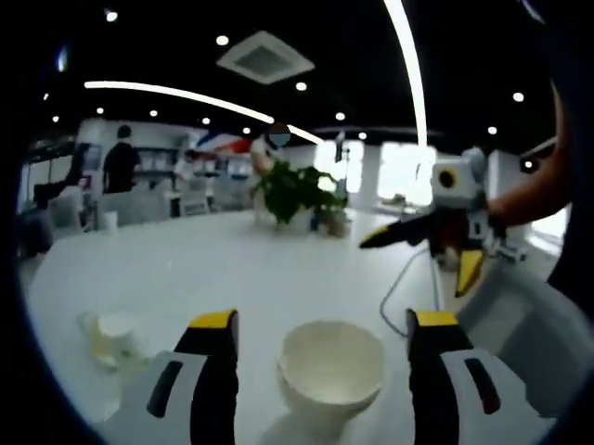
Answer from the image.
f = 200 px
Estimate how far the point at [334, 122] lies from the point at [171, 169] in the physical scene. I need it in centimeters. 522.2
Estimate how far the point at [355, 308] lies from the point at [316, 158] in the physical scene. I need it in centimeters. 677.7
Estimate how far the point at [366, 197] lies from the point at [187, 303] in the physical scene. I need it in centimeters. 600.9
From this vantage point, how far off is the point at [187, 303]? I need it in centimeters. 27.4
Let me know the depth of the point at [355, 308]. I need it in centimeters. 33.5
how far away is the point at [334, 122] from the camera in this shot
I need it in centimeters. 547.4
